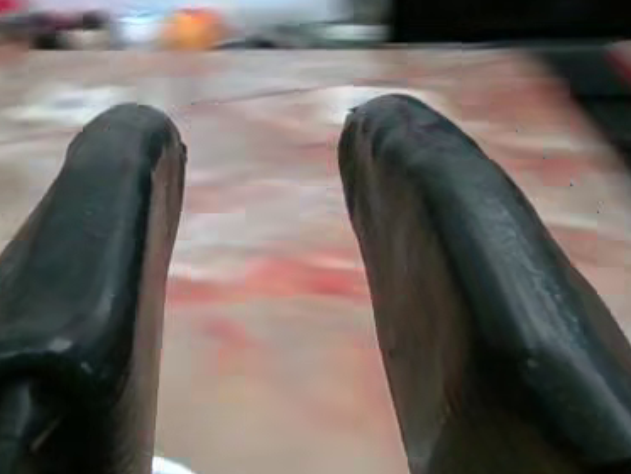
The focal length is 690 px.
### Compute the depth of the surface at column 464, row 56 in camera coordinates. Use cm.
84.0cm

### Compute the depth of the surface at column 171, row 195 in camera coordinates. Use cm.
8.2cm

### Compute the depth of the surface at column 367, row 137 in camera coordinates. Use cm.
9.3cm

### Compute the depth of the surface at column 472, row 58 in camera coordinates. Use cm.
83.6cm

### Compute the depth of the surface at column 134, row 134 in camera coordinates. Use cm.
7.9cm

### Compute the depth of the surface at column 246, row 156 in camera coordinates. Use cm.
53.1cm

